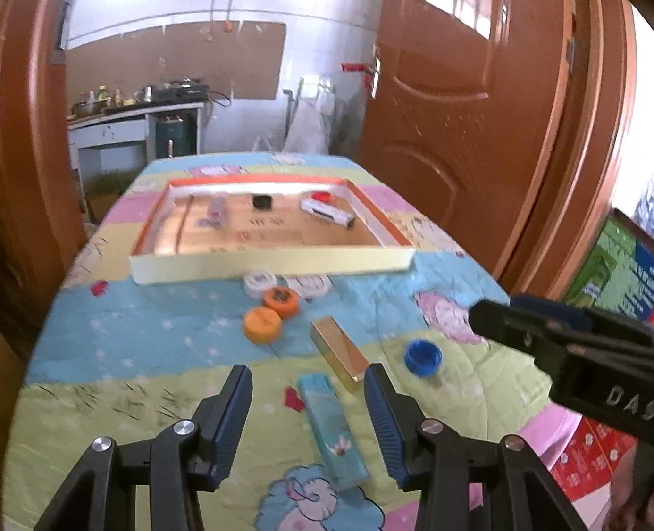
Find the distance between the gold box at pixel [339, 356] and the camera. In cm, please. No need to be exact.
That's 20 centimetres.
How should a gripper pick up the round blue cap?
Pinch it gently by its sides
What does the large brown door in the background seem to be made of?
It seems to be made of wood.
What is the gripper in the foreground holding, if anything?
Nothing
